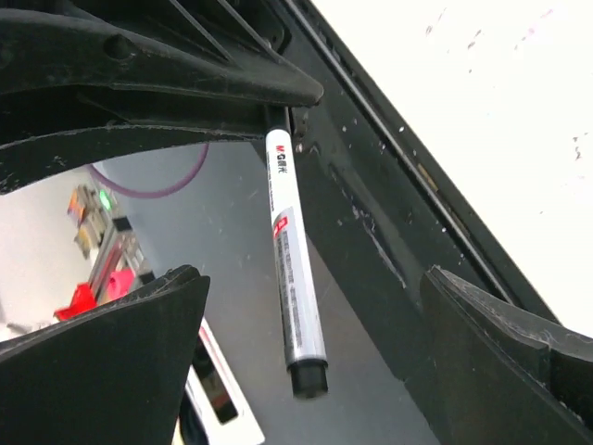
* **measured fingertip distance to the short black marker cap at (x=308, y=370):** 5.1 centimeters
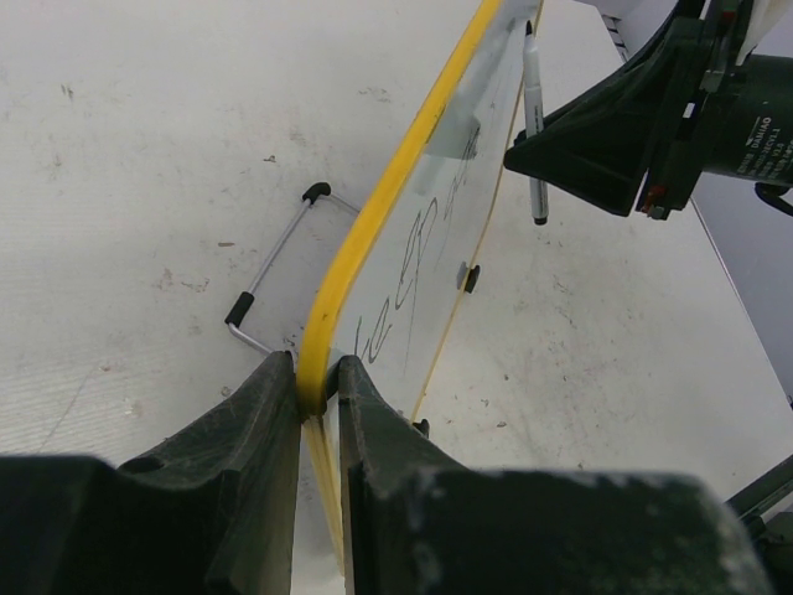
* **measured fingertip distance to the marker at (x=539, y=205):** 26.3 centimeters
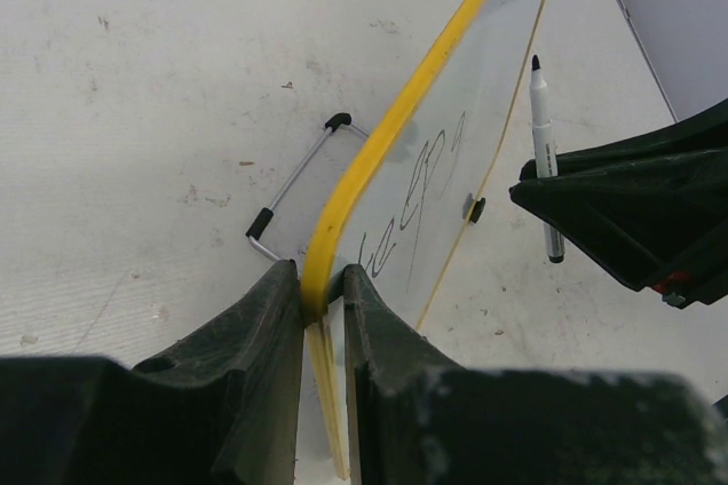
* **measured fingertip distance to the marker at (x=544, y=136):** 16.3 centimeters
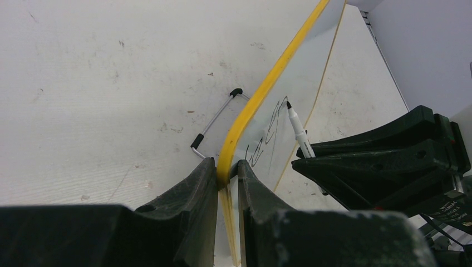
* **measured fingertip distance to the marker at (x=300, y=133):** 11.1 centimeters
